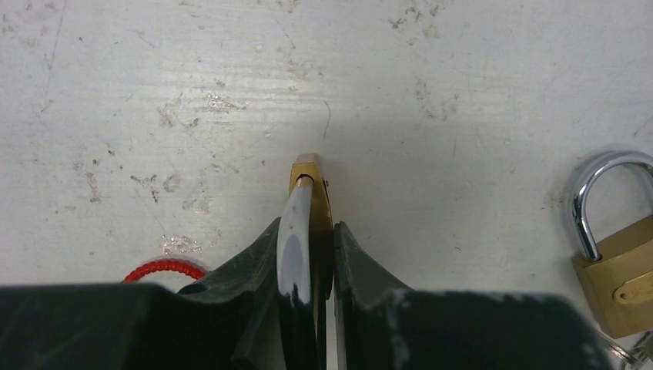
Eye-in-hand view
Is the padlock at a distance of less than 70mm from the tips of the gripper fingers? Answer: No.
